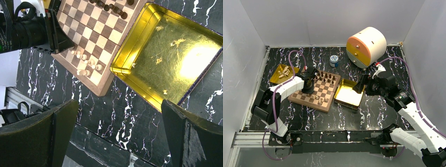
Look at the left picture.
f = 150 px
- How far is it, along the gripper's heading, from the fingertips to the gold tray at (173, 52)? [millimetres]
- 177mm
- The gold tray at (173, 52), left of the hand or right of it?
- right
